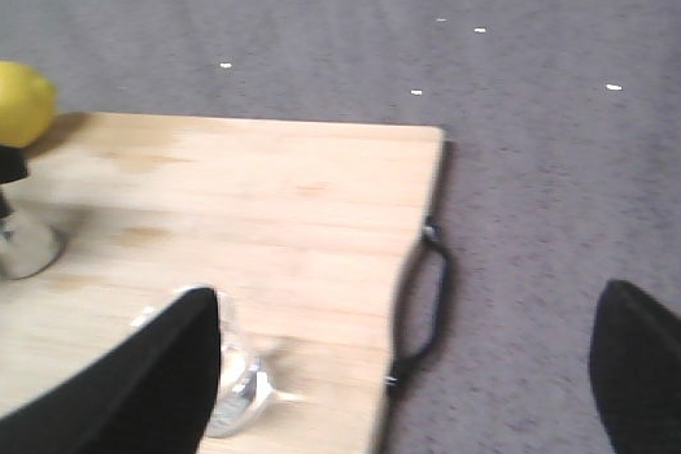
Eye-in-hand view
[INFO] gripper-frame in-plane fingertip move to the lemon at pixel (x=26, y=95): Left: 274 millimeters, down: 49 millimeters
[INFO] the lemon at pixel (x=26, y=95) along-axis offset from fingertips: 349 millimeters
